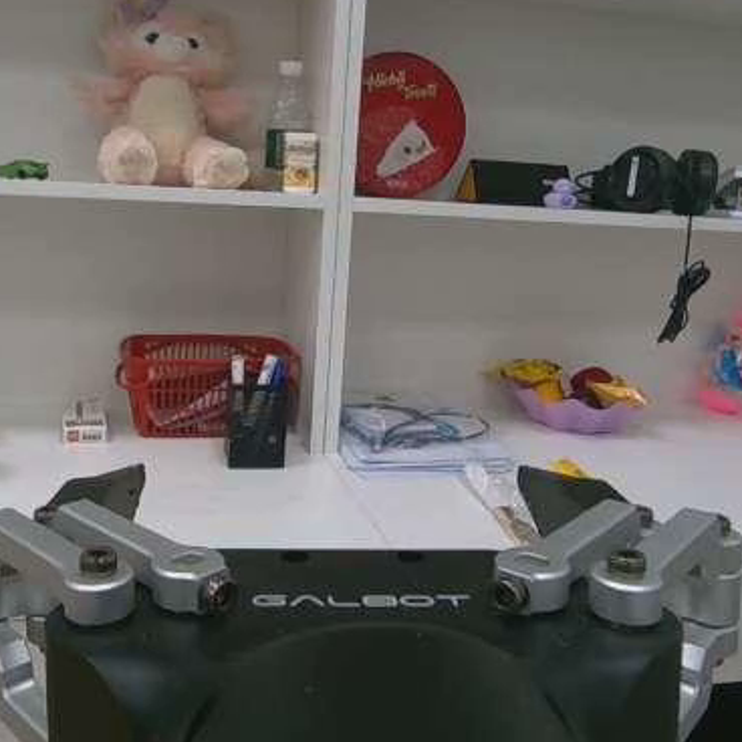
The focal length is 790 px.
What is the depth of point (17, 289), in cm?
117.8
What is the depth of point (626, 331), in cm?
140.0
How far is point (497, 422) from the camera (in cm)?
125.4
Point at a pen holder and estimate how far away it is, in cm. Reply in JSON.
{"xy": [257, 434], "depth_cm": 98.4}
